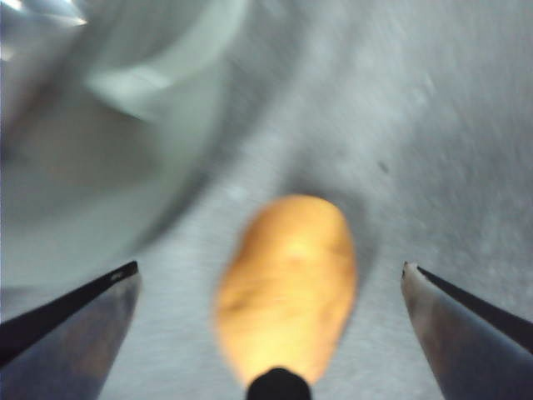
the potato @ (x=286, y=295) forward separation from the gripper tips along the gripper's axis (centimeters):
2
